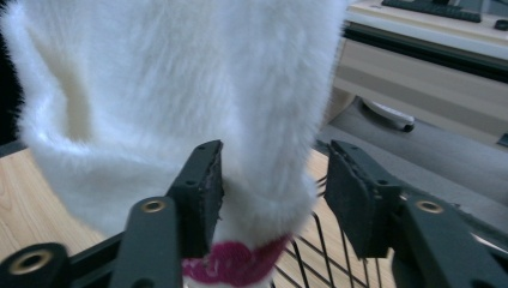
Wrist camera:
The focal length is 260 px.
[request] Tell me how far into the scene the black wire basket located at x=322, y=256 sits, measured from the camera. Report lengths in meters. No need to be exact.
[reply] 0.37 m or so.
